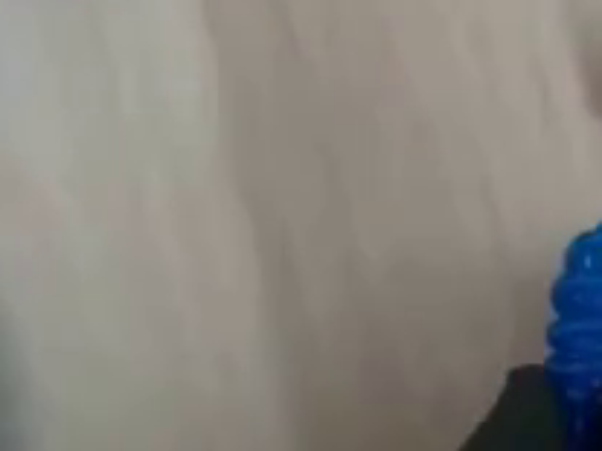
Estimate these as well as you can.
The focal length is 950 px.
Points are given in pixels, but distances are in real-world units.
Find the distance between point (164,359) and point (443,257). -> About 37 millimeters.
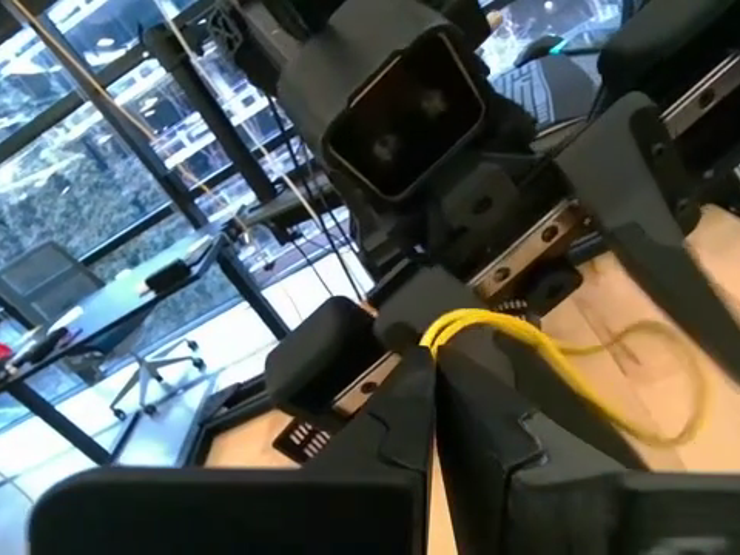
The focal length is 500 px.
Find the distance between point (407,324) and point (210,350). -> About 3300 millimeters.
